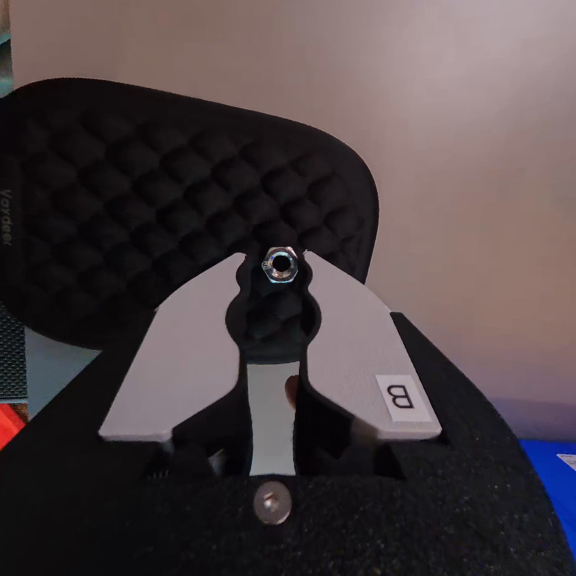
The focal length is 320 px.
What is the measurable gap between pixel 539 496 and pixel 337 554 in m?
0.038

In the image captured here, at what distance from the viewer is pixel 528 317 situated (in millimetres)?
217

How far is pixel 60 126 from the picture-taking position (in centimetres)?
12.7

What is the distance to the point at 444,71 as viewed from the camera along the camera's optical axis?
0.527 feet

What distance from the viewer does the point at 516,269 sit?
204 mm

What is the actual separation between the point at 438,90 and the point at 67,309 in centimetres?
21.1

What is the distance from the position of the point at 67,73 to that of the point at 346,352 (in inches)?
6.58

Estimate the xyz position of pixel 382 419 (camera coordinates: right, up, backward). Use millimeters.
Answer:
(19, -27, -68)

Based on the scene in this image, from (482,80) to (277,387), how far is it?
0.665ft

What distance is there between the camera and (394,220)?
18.2 cm

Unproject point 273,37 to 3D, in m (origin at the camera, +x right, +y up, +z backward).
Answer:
(-0.007, 0.115, -0.145)

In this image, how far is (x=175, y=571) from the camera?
44 mm

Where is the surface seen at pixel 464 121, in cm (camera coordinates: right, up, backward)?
(9.2, 8.7, -17.0)

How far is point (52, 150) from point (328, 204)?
4.73 inches

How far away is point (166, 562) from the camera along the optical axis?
0.044m

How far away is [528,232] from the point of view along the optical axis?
0.644 feet

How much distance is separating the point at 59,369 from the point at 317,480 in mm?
186

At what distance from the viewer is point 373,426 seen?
0.217 ft
